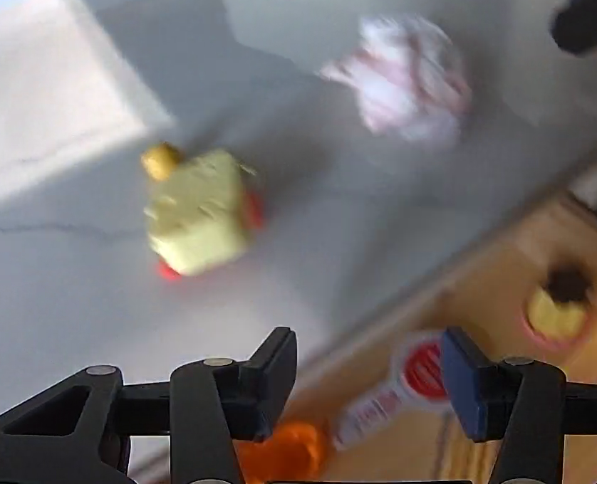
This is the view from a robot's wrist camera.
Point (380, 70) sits 241 mm from the camera.
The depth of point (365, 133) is 266 mm.
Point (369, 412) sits 314 mm from the camera.
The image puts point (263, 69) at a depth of 321 mm.
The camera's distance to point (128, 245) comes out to 233 mm.
